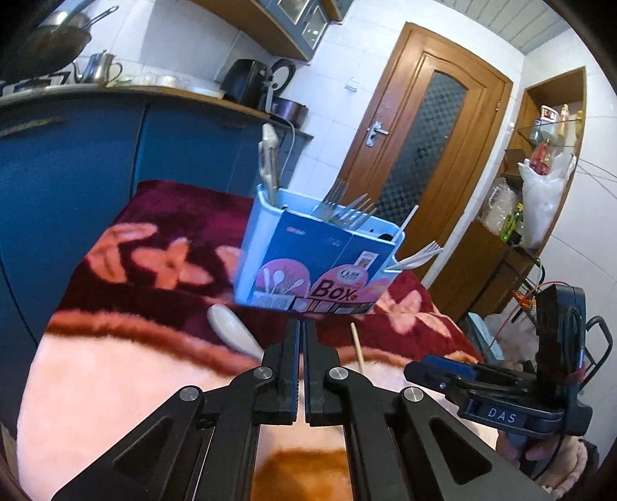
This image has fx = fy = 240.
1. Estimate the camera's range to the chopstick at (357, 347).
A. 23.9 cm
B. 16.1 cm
A.
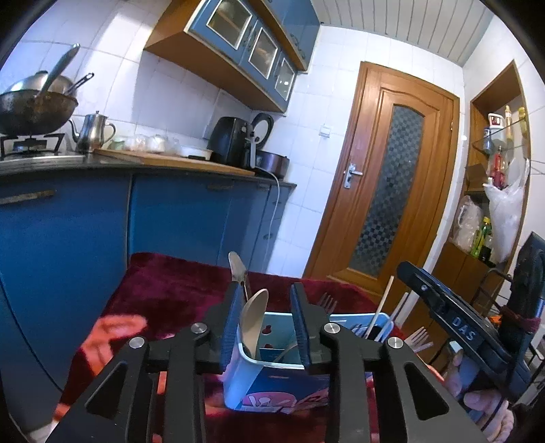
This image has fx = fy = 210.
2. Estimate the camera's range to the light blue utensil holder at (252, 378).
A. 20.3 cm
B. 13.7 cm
B.
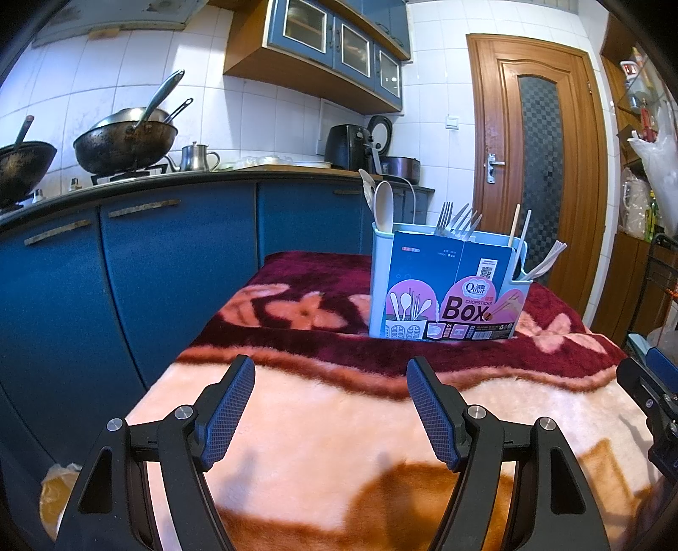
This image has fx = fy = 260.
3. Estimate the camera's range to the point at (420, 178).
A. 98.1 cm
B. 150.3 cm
B.
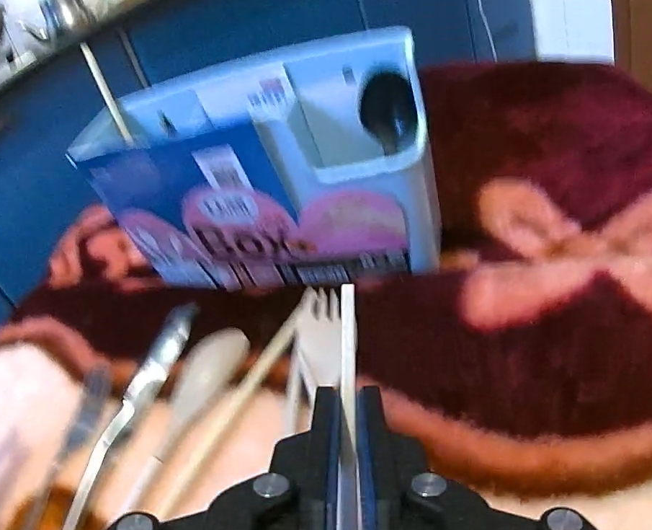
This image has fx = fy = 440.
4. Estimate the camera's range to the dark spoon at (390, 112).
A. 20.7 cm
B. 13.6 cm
A.
